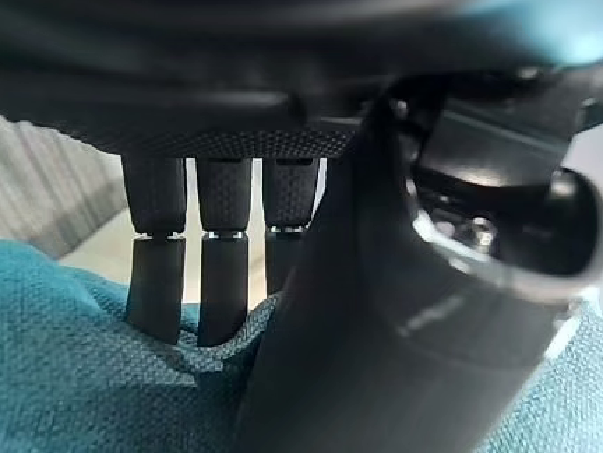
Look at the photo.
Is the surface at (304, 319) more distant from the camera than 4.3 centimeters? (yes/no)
yes
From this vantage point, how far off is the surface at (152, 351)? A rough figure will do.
9 centimeters
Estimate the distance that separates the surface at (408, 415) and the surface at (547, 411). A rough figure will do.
6 centimeters
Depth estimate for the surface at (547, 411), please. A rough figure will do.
10 centimeters
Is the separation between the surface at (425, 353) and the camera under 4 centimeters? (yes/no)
no
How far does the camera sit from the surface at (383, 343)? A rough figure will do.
7 centimeters
